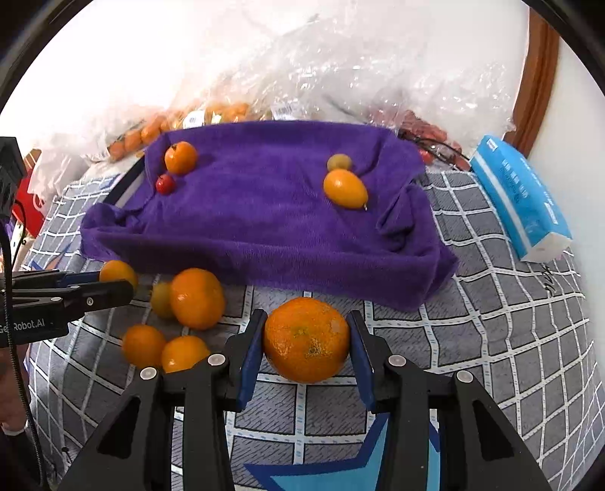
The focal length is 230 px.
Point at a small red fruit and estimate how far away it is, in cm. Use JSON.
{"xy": [165, 184], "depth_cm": 21.7}
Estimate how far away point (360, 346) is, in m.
0.089
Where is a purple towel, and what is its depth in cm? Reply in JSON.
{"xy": [250, 217], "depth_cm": 20.1}
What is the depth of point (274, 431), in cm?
10.8
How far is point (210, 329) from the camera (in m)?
0.146
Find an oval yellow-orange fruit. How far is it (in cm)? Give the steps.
Location: (345, 190)
Edge pixels: (325, 177), (367, 201)
Apparent size = √((367 − 325)² + (201 − 177)²) = 48 px
Actual size ≈ 4.2 cm
Depth = focal length × actual size ÷ apparent size = 230 × 4.2 ÷ 48 = 20.1 cm
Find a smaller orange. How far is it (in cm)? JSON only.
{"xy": [183, 352], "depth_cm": 11.5}
